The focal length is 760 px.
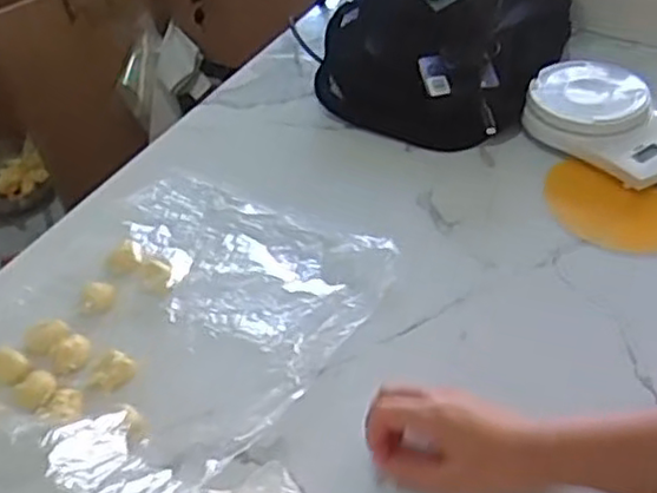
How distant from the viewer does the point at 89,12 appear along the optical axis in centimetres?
138.3

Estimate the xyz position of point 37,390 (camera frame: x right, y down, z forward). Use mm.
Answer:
(-229, 114, 630)

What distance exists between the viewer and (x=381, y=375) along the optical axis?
61.7cm

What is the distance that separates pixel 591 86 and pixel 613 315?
0.931 feet

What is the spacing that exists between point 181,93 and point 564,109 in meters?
0.872

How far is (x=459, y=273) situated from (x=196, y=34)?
929 millimetres

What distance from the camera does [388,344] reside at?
63.4 cm

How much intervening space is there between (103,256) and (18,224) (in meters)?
1.499

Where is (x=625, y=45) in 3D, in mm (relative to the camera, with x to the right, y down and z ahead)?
(372, -252, 914)

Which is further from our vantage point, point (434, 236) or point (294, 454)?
point (434, 236)

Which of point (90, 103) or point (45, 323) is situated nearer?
point (45, 323)

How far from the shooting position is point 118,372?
635 millimetres

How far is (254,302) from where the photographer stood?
664mm

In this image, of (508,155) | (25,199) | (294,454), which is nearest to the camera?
(294,454)

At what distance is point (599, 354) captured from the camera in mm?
606

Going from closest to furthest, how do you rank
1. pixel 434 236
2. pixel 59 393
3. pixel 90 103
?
pixel 59 393 → pixel 434 236 → pixel 90 103

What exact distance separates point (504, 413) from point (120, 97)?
46.22 inches

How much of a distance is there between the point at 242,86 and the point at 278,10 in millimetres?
424

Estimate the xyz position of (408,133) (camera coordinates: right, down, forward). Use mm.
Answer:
(88, -123, 822)

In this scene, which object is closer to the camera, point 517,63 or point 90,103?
point 517,63

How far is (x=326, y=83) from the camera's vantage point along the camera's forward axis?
874 millimetres

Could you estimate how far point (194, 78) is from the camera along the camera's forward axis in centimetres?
145.6

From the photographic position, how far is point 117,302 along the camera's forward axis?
2.264 ft
